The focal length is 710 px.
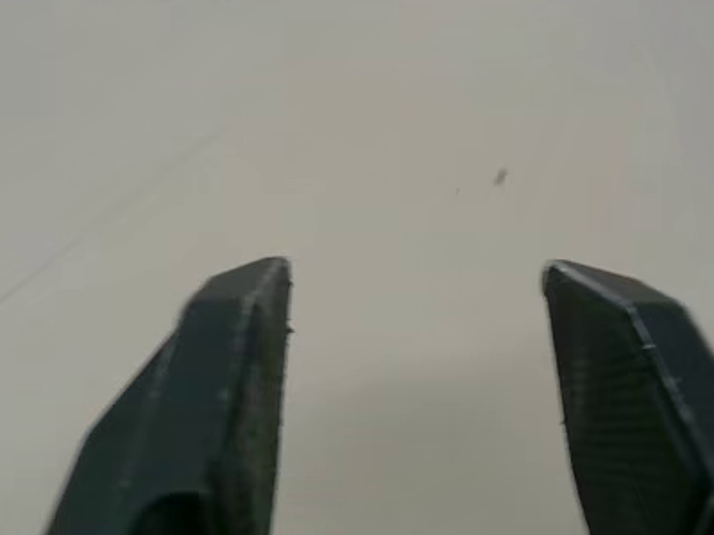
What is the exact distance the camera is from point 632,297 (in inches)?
2.86

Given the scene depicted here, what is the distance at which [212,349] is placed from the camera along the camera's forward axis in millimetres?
68

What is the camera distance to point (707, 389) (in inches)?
2.42

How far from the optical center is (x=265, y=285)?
0.262 ft

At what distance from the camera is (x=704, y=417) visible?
59 mm

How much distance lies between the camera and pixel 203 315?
72mm

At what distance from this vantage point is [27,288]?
291mm
